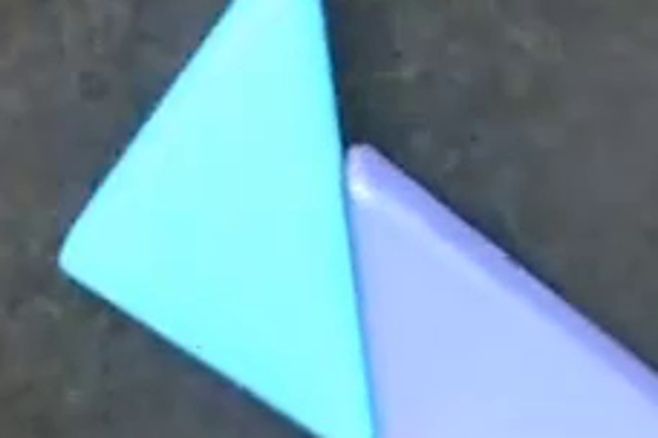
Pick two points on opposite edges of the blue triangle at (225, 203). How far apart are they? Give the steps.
Physical span ≈ 2.3 cm
Edges: (77, 220), (344, 191)
Span in pixels = sqrt((344 - 77)^2 + (220 - 191)^2) = 269 px
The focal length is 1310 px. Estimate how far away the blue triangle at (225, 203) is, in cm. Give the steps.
Distance = focal length * physical span / span in pixels = 1310 * 2.3 / 269 = 11.2 cm
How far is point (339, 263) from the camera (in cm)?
11.5
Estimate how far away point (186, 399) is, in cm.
12.9
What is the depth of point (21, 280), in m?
0.122
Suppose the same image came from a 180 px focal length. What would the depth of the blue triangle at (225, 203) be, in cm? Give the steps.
Distance = focal length * physical span / span in pixels = 180 * 2.3 / 269 = 1.5 cm
